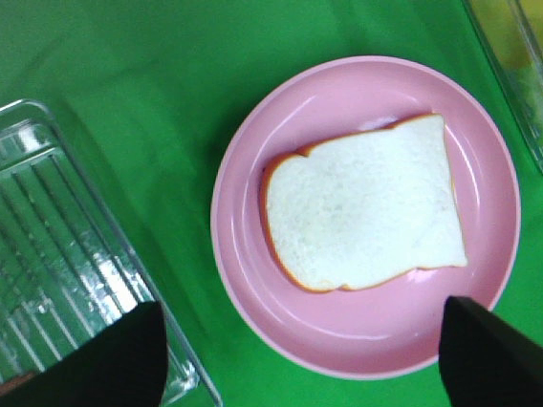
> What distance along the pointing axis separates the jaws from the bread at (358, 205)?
It's 17.8 centimeters.
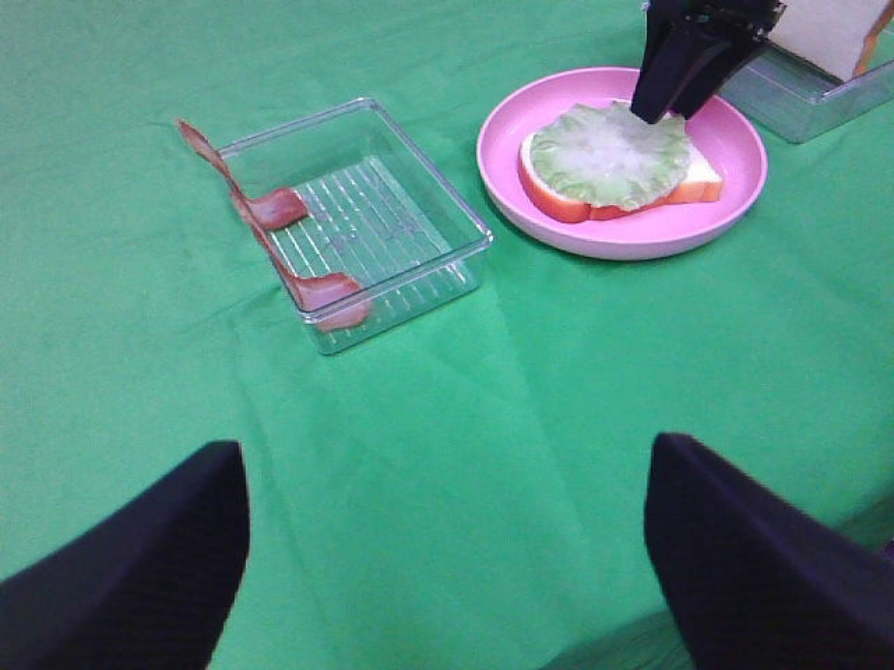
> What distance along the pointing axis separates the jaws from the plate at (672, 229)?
It's 38.0 centimeters.
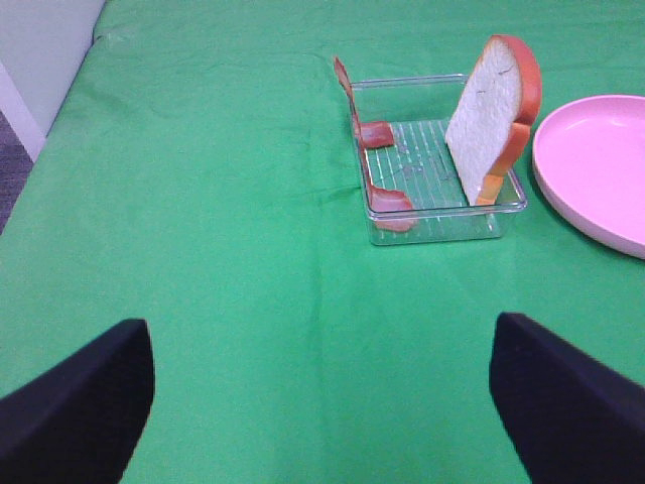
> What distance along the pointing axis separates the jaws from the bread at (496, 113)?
It's 32.5 centimeters.
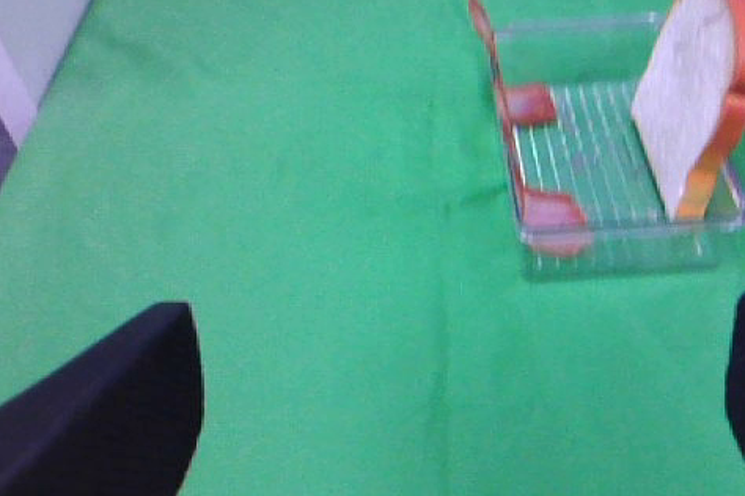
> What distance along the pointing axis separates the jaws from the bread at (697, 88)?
It's 34.0 centimeters.
